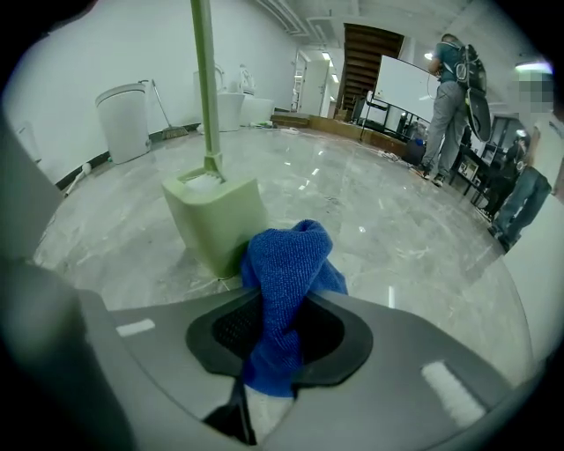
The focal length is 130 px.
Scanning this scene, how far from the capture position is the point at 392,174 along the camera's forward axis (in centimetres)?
63.9

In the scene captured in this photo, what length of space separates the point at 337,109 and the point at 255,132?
3.691 m

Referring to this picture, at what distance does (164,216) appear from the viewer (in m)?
0.215

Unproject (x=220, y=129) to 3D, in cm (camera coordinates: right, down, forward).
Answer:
(-65.6, -95.7, 117.1)

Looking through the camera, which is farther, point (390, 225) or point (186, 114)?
point (186, 114)

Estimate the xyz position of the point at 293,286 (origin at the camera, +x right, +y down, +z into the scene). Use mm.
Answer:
(7, 47, 88)

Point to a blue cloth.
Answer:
(286, 263)

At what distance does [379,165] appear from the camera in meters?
0.752

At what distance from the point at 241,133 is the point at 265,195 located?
114.0 cm

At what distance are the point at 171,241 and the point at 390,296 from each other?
34.6 centimetres

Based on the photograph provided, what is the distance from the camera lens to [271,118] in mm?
2465

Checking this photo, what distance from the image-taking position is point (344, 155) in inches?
29.58

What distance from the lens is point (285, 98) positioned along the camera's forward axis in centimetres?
287.6

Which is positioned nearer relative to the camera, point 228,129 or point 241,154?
point 241,154

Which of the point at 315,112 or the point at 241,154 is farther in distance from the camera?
the point at 315,112

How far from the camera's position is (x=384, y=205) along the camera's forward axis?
33.5 cm

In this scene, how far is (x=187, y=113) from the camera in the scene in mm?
1226

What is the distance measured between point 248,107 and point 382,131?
3.145 meters
